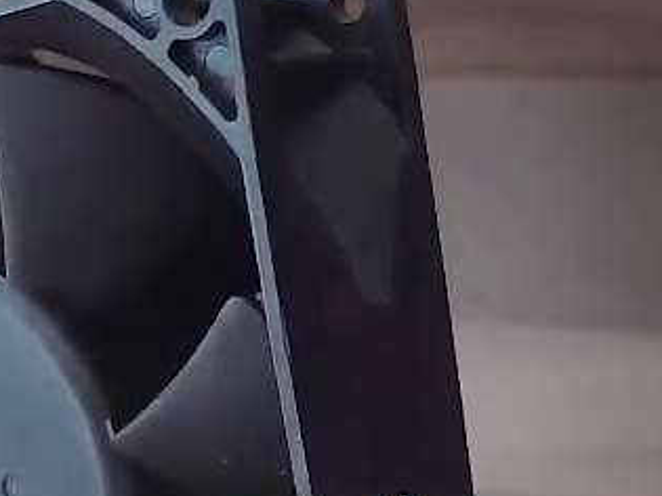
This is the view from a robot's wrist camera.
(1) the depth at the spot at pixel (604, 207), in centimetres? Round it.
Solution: 21
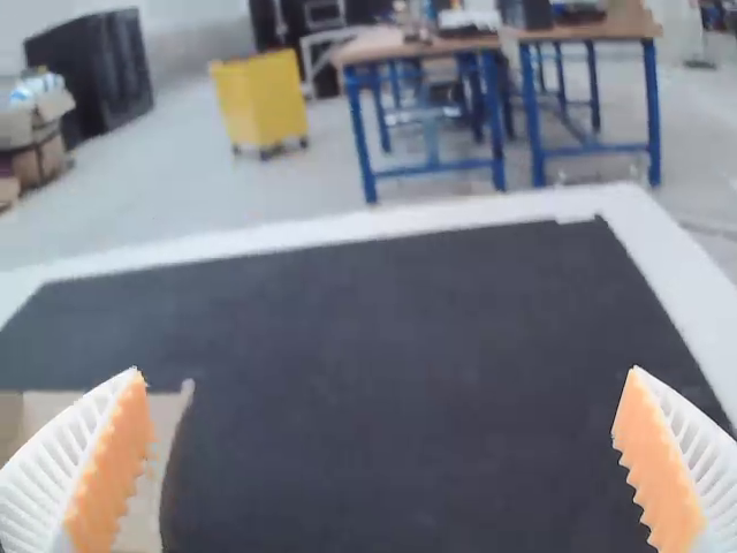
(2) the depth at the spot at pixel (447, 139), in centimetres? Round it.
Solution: 441
